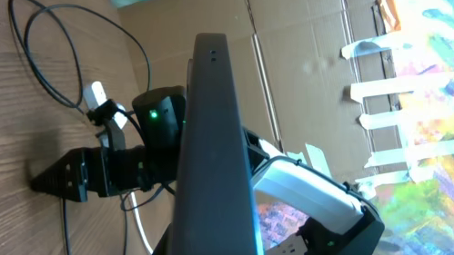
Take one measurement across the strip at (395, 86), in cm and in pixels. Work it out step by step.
True size ≈ 32.9 cm
Endpoints: (351, 94), (452, 77)
Size in the image = sqrt((452 - 351)^2 + (94 - 77)^2) = 102 px
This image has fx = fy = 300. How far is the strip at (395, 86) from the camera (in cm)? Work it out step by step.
Depth = focal length * true size / size in the image = 300 * 32.9 / 102 = 96.8 cm
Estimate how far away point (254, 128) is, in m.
1.047
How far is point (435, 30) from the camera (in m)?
0.953
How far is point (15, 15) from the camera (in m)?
0.439
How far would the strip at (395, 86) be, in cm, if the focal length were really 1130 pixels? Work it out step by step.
Depth = focal length * true size / size in the image = 1130 * 32.9 / 102 = 364.5 cm
